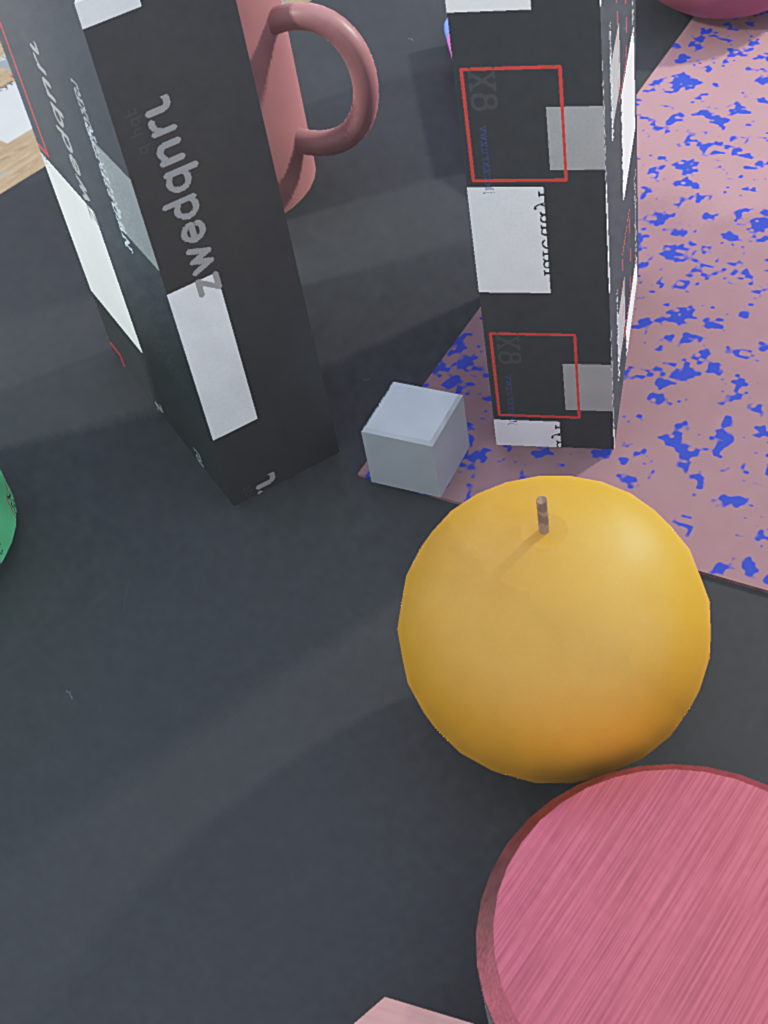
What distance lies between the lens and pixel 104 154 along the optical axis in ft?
1.186

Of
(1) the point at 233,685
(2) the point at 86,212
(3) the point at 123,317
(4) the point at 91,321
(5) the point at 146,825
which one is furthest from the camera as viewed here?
(4) the point at 91,321

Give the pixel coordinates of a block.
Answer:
(416,438)

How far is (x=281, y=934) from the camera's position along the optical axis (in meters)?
0.330

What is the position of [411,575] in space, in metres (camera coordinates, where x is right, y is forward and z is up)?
(0.007, 0.334, -0.015)

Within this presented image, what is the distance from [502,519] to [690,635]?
0.166 ft

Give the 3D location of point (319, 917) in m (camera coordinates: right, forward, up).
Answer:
(-0.016, 0.332, -0.098)

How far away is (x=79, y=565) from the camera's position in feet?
1.402

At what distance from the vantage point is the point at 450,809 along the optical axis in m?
0.348

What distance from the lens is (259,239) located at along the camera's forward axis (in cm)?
38.1

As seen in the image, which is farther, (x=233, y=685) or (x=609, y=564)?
(x=233, y=685)

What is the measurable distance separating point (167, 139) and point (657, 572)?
16.4 centimetres

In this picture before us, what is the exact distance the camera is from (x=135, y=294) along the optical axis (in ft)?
1.356

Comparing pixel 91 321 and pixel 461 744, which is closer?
pixel 461 744

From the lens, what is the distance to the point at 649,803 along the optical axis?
0.301 m

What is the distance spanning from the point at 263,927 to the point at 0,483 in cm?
17.1

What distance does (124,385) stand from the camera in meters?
0.487

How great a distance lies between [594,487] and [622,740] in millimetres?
60
